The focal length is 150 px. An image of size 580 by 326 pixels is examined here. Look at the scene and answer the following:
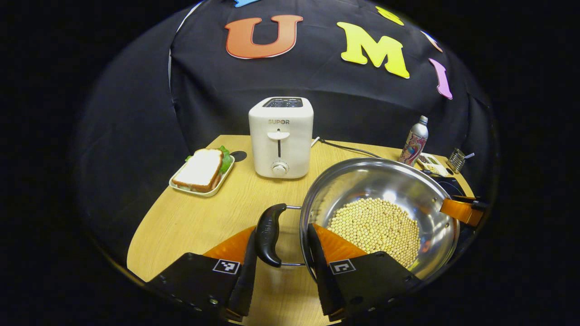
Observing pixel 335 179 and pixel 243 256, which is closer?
pixel 243 256

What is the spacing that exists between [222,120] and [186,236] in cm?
51.5

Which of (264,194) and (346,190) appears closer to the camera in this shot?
(346,190)

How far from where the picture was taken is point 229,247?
9.1 cm

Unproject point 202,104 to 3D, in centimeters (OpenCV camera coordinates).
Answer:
(-36.1, -29.1, 47.8)

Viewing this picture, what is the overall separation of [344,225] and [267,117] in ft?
0.755

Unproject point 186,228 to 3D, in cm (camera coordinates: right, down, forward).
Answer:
(-18.3, 12.8, 18.7)

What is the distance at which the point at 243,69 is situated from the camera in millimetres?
410

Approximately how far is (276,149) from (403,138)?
2.147 ft

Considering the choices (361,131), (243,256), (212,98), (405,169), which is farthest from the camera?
(361,131)

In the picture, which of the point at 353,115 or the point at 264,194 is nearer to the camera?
the point at 264,194

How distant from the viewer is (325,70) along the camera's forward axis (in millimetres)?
422

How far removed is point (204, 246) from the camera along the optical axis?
0.168 meters

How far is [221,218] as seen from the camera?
21.9 cm

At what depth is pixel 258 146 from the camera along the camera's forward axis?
0.865 ft

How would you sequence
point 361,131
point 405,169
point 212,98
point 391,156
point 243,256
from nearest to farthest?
point 243,256 → point 405,169 → point 391,156 → point 212,98 → point 361,131

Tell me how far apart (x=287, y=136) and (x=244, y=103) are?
1.234 feet

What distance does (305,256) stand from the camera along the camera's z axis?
99 millimetres

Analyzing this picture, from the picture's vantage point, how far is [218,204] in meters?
0.245

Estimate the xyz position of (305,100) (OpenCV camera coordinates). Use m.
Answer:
(0.047, -0.203, 0.356)

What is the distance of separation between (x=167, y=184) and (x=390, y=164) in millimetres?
766

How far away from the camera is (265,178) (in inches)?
12.46

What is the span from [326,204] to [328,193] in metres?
0.020
